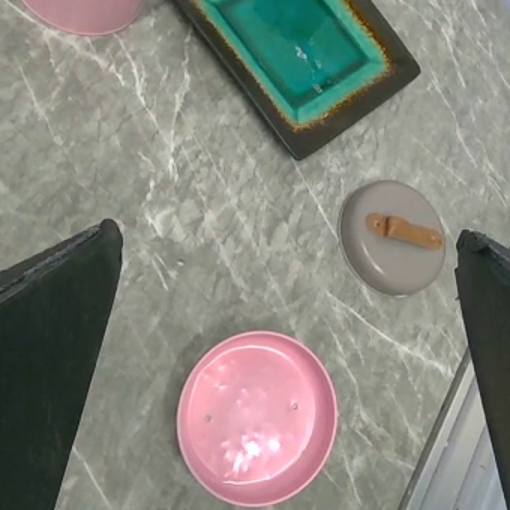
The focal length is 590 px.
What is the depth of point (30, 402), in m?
0.104
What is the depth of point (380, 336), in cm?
50.8
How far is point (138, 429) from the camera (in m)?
0.387
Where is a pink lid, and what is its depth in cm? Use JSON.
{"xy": [257, 404], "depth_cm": 42.1}
